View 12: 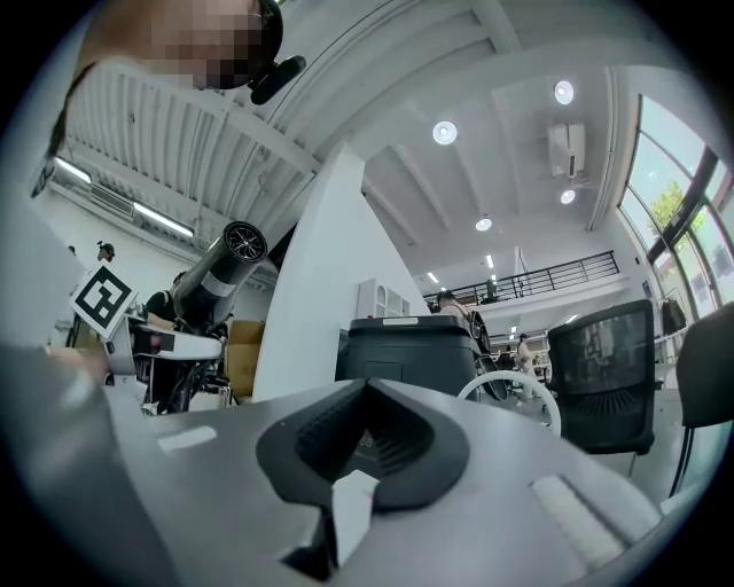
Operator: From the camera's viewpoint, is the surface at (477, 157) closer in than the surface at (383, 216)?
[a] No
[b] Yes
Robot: b
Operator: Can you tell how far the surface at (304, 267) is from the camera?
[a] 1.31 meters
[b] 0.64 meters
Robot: b
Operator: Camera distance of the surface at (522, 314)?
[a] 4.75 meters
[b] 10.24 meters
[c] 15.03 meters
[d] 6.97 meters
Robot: a
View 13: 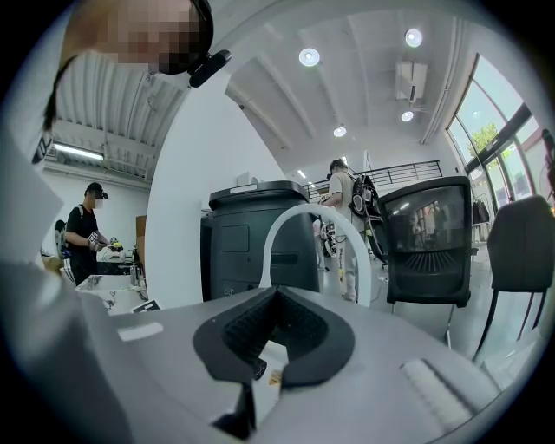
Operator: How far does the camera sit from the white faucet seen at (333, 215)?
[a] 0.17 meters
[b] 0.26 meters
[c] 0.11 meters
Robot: a
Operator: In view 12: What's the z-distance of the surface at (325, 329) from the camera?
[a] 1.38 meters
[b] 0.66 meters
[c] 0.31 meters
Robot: b
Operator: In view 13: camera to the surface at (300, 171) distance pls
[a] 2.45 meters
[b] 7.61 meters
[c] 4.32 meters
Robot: b
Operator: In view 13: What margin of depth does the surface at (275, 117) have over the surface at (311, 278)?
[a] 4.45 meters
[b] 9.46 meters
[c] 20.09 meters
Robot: a
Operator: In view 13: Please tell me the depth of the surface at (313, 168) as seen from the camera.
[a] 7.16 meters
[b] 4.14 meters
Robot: a
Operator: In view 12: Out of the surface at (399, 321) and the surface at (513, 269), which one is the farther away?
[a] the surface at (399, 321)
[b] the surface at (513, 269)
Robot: b
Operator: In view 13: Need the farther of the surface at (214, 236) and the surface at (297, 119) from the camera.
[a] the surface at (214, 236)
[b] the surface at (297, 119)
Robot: b
